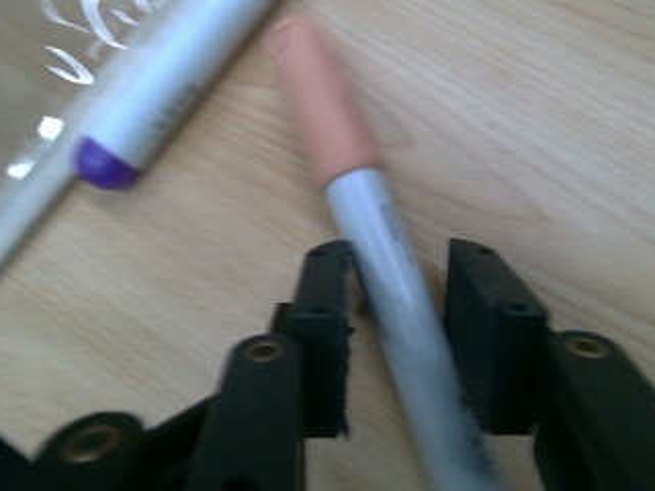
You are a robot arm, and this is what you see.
<question>I need the actual distance from the spot at column 375, row 381 to the spot at column 138, row 260, not the on-screen one. Answer in centimeters. Answer in JSON.</question>
<answer>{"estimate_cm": 7.0}</answer>
<question>quick q: the spot at column 170, row 183 under 16 cm from the cam? Answer in JSON.</question>
<answer>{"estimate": true}</answer>
<question>Is a marker visible? Answer in JSON.</question>
<answer>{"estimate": true}</answer>
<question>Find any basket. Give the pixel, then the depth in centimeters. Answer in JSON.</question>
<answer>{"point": null, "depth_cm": null}</answer>
